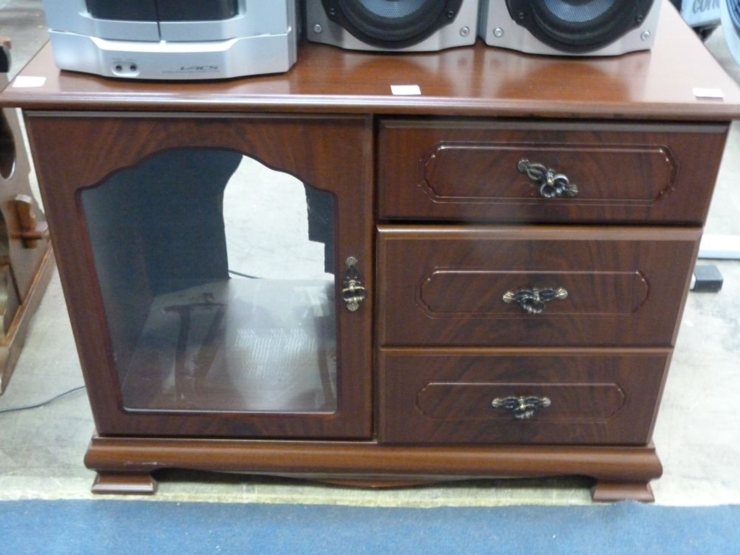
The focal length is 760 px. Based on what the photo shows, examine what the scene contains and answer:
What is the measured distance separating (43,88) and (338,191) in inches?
12.7

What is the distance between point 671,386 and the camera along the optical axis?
1.27 m

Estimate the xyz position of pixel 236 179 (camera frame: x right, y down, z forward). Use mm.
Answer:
(-157, -115, 898)

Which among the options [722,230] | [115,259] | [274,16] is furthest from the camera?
[722,230]

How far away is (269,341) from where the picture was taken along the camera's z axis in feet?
3.54

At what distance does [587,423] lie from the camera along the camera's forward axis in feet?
3.35

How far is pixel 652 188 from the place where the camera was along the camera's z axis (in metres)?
0.84

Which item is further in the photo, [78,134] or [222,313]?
[222,313]

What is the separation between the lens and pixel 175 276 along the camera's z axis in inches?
40.3

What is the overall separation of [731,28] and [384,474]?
99 cm

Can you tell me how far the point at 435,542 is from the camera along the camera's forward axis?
1023mm

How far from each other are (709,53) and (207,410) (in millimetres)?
777

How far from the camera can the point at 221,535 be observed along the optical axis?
103 cm

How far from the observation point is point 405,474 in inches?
41.7

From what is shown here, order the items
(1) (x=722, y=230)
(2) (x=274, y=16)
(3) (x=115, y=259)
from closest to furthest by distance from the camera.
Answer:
1. (2) (x=274, y=16)
2. (3) (x=115, y=259)
3. (1) (x=722, y=230)

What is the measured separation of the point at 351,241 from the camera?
88 centimetres

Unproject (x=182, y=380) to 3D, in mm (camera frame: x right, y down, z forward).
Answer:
(-261, 143, 1060)

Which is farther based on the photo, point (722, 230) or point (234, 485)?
point (722, 230)

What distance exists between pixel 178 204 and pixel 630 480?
718 millimetres

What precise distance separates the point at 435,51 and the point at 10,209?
82 cm

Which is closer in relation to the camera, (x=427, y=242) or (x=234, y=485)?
(x=427, y=242)

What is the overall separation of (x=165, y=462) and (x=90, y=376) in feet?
0.53

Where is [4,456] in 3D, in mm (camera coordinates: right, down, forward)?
(-539, 265, 1127)
